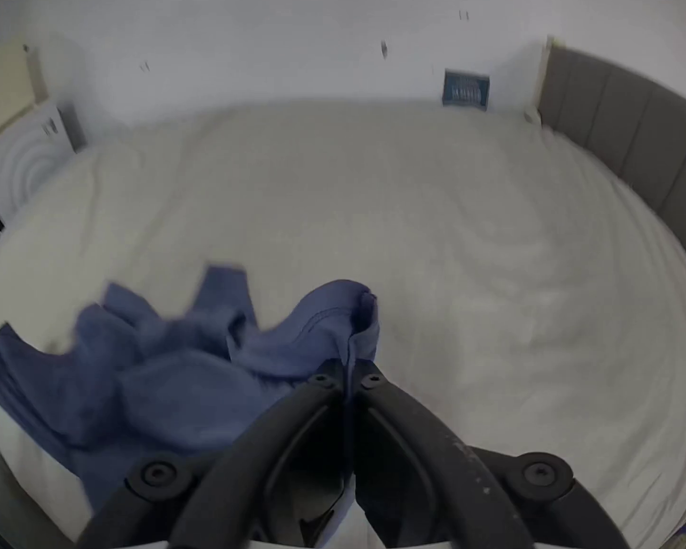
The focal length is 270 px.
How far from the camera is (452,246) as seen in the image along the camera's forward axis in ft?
1.018

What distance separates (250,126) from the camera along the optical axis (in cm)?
62.6

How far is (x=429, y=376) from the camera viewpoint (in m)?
0.224

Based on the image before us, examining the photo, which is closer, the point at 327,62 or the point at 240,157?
the point at 240,157

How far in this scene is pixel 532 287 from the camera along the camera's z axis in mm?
263

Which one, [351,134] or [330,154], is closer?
[330,154]

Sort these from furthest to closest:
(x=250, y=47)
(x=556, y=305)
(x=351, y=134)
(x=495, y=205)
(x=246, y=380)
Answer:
(x=250, y=47)
(x=351, y=134)
(x=495, y=205)
(x=556, y=305)
(x=246, y=380)

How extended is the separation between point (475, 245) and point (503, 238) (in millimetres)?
47

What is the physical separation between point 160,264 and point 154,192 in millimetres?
223

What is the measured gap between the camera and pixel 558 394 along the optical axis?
190mm

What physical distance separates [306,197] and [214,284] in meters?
0.185

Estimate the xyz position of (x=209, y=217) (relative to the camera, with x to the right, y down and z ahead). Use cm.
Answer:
(-20.1, -8.2, 36.9)

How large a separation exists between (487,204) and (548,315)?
192 mm

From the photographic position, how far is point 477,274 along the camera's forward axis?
0.928ft

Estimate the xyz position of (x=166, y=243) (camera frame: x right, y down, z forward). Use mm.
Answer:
(-258, -39, 338)

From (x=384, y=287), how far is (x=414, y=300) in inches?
1.37

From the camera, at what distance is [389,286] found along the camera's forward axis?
283 millimetres

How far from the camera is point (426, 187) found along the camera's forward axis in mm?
390

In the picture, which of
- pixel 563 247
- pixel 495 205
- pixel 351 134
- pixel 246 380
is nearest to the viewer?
pixel 246 380

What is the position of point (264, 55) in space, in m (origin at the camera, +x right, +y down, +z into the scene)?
(-0.289, -0.754, 0.708)

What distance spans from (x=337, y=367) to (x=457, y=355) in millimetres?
171

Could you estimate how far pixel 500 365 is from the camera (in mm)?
219

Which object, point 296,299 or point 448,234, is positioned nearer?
point 296,299
